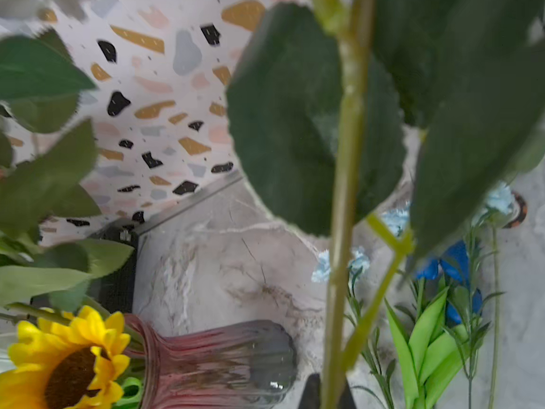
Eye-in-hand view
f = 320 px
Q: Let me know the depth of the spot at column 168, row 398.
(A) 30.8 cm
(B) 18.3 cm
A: A
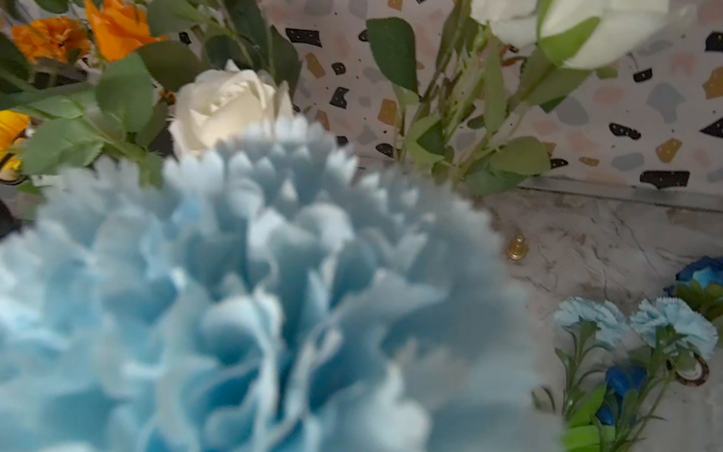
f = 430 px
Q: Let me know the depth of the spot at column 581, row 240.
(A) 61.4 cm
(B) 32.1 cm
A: A
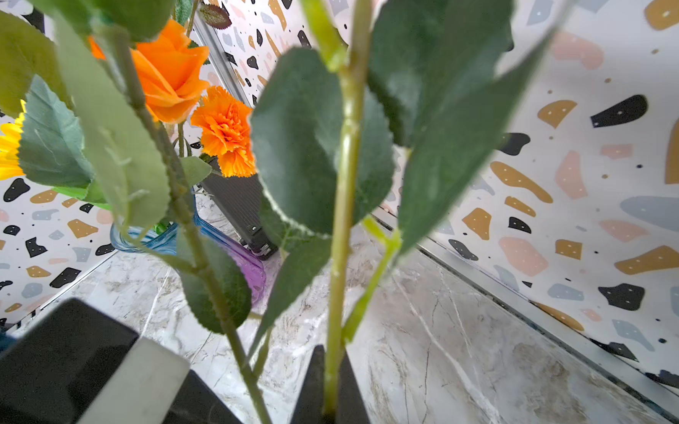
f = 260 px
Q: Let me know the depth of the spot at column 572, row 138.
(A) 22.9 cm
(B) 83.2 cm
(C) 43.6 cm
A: A
